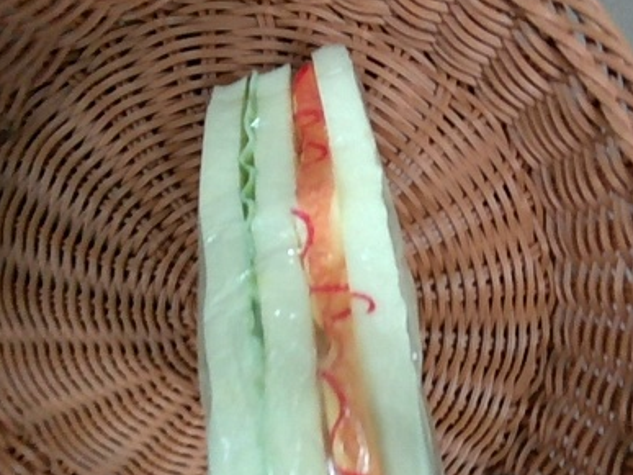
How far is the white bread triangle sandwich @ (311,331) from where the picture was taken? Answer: 0.143 meters
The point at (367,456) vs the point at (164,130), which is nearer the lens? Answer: the point at (367,456)
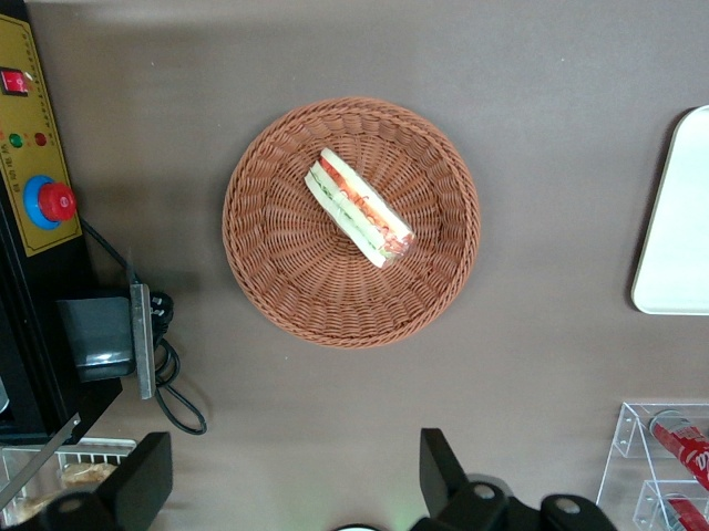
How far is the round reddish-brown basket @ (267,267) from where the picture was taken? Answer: 0.537 meters
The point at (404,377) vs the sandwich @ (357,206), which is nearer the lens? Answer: the sandwich @ (357,206)
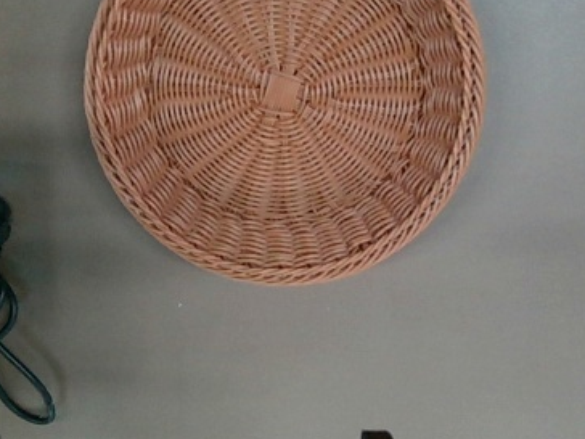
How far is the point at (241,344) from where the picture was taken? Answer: 0.579 meters
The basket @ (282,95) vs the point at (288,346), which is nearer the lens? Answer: the basket @ (282,95)
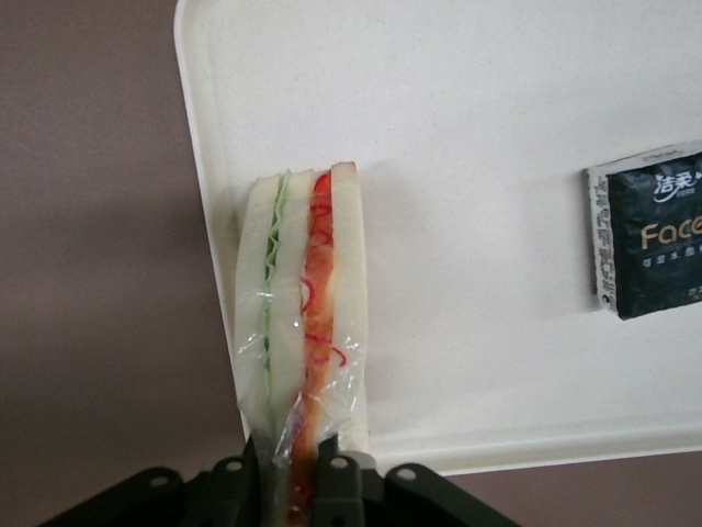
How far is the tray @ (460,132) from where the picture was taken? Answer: 0.203 meters
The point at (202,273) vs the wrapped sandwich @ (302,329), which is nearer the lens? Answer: the wrapped sandwich @ (302,329)
